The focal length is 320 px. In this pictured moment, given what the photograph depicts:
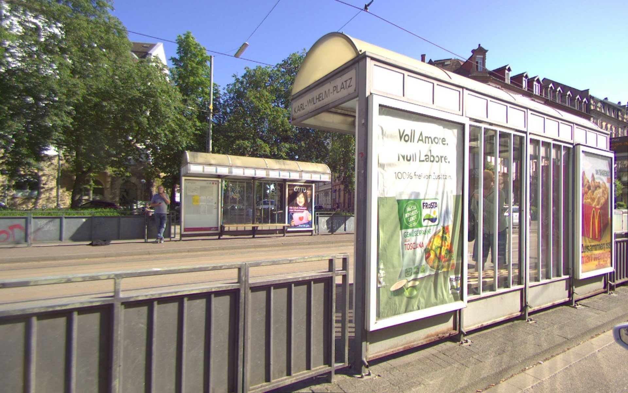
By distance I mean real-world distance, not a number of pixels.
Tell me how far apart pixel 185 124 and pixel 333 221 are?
1171 cm

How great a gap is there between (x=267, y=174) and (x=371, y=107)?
8.83 meters

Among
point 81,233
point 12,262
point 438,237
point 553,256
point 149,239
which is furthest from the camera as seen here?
point 149,239

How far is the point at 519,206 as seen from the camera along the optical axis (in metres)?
4.03

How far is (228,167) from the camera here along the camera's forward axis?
412 inches

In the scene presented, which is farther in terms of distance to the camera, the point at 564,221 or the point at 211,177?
the point at 211,177

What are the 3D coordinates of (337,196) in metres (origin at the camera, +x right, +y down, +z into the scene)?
(3.45, -0.37, 51.79)

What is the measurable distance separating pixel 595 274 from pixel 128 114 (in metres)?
21.2

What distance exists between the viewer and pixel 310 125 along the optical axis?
3945 mm

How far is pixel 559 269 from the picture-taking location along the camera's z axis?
15.5 feet

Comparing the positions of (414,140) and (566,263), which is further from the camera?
(566,263)

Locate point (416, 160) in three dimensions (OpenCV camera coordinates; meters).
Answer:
(0.92, -0.34, 2.96)

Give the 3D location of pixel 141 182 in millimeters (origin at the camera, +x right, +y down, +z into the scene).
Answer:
(-18367, -1691, 33860)

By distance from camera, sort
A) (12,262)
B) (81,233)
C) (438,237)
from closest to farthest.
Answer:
1. (438,237)
2. (12,262)
3. (81,233)

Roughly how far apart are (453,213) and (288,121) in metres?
2.06

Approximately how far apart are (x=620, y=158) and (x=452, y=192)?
8.44 meters

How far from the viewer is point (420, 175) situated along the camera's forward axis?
2.96m

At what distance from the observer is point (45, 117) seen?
15314 millimetres

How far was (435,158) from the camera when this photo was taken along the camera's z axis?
3105mm

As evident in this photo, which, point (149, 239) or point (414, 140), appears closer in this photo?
point (414, 140)

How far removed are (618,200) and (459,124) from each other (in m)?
73.5

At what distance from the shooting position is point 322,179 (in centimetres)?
1245

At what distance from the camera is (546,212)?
434cm
